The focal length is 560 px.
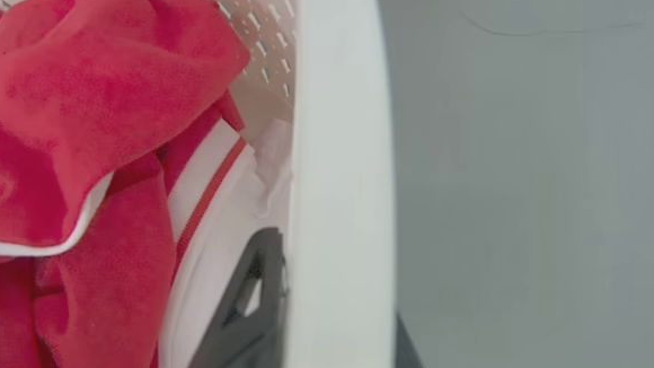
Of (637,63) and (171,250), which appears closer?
(171,250)

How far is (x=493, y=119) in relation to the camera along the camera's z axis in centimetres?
23.1

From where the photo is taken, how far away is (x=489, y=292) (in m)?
0.22

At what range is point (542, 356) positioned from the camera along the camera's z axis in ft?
0.71

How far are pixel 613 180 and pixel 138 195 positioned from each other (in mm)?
181

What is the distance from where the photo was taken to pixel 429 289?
0.22m

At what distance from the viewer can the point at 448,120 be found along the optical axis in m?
0.23

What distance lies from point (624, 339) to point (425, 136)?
10.5 cm

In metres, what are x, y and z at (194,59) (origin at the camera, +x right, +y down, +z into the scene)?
(-0.034, -0.032, 0.141)

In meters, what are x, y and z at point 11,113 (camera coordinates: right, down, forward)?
(-0.071, -0.016, 0.120)

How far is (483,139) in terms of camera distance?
0.754ft

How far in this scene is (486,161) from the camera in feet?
0.75

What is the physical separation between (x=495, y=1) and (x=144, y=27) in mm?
157

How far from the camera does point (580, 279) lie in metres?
0.22

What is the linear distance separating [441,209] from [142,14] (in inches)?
5.45

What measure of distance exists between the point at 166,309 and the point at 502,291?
0.14 metres

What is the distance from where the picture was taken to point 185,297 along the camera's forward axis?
0.474 ft

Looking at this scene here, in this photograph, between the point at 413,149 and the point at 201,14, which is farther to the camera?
the point at 413,149

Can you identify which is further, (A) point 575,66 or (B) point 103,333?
(A) point 575,66

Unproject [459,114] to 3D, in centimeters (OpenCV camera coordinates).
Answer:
(5.5, -2.9, 23.2)

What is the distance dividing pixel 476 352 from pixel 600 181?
0.271ft
